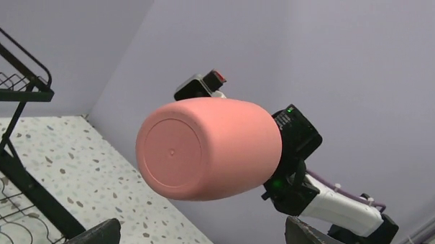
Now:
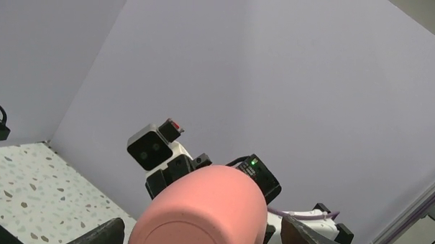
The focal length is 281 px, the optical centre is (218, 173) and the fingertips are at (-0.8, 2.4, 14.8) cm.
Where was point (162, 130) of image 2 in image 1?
[205, 80]
